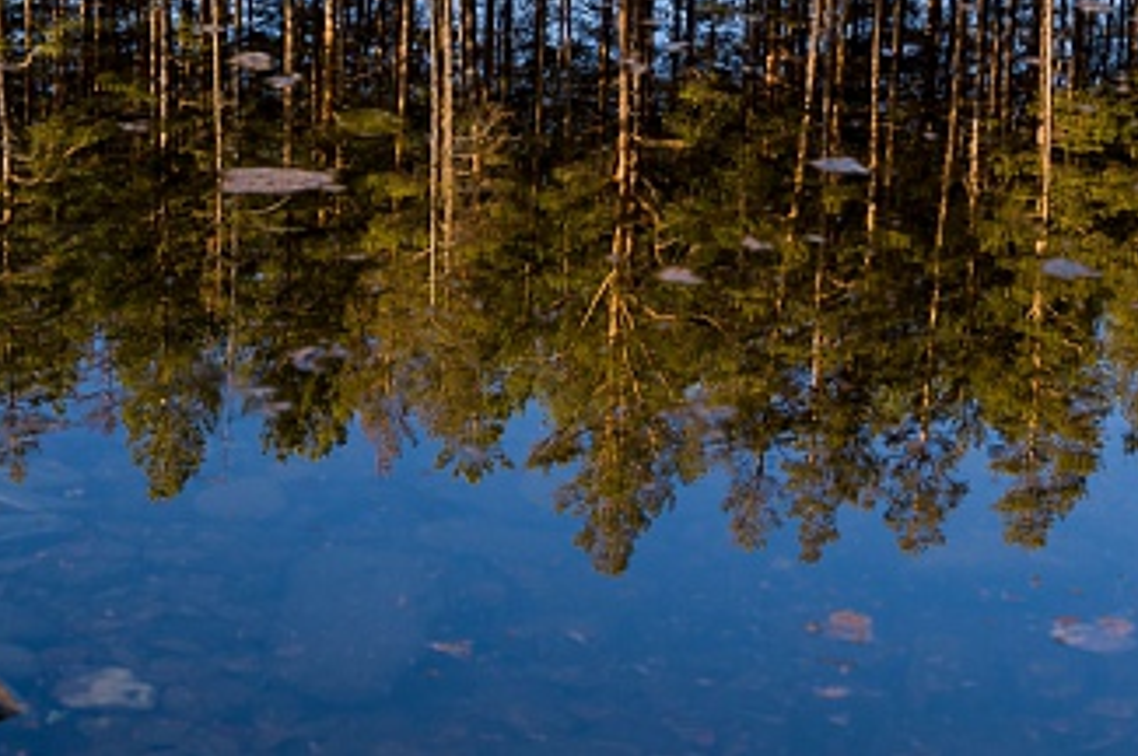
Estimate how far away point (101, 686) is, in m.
3.63
